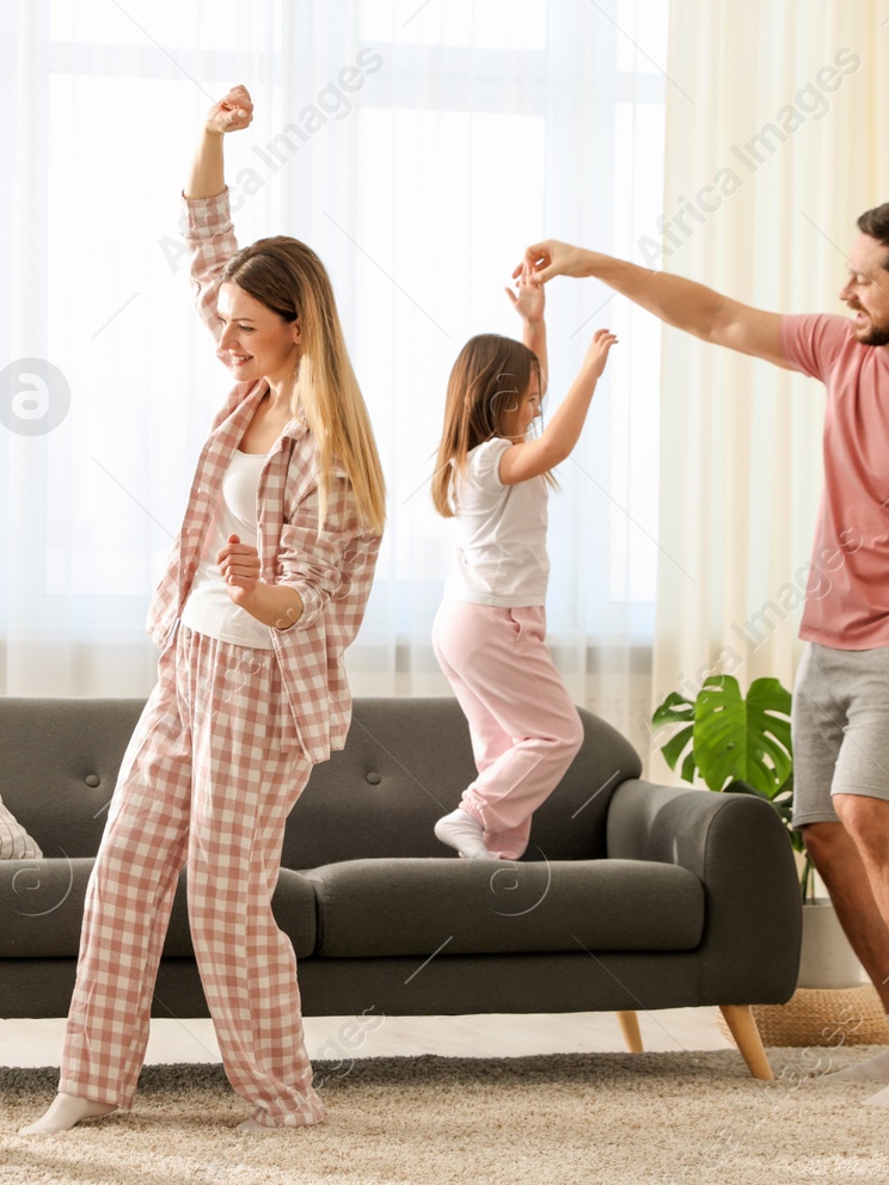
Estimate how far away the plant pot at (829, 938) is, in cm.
373.6
